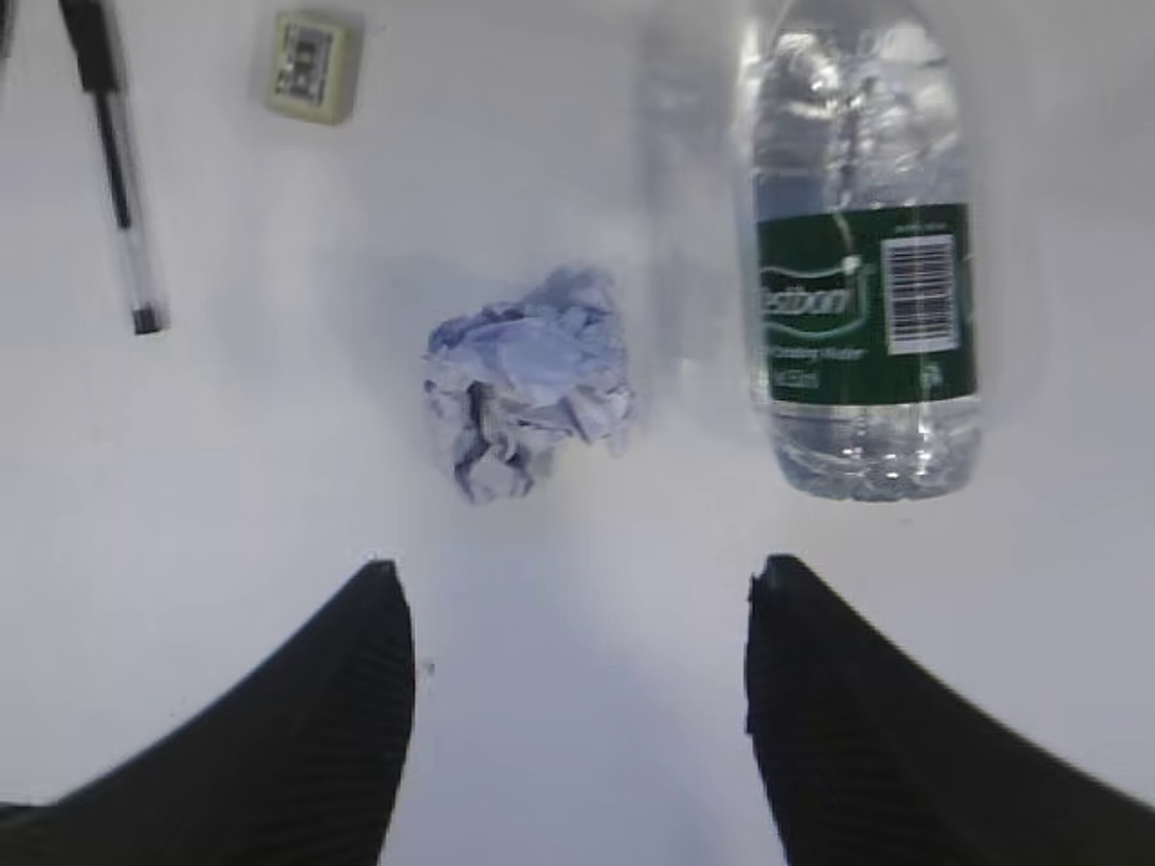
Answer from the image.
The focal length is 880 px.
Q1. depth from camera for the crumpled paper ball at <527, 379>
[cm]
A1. 23.7 centimetres.

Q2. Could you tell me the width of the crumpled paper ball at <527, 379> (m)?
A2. 0.069 metres.

